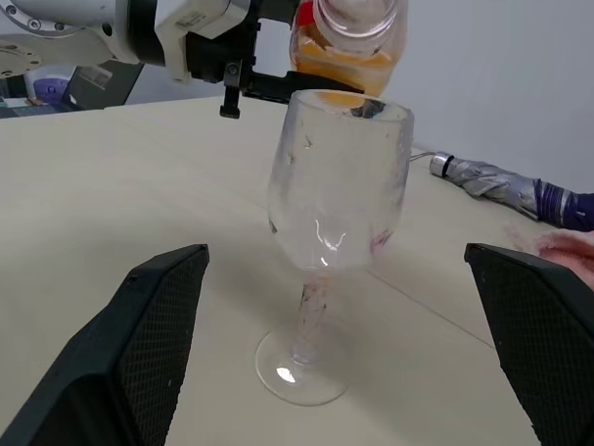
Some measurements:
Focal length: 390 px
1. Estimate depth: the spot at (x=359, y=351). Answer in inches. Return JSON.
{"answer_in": 10.7}
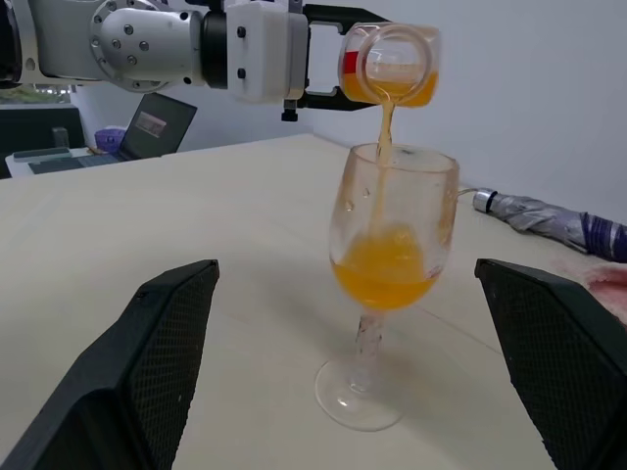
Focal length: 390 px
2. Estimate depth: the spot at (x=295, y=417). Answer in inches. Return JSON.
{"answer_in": 9.8}
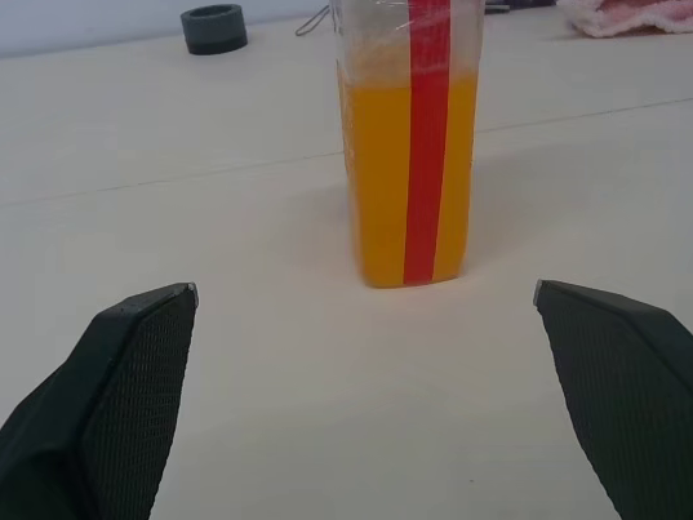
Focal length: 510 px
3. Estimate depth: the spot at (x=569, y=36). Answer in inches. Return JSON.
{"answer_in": 17.7}
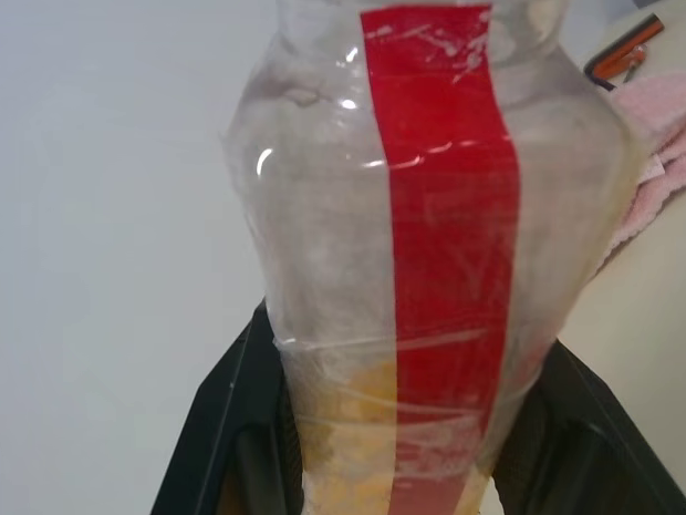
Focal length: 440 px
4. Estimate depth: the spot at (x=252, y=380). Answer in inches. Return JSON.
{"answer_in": 2.5}
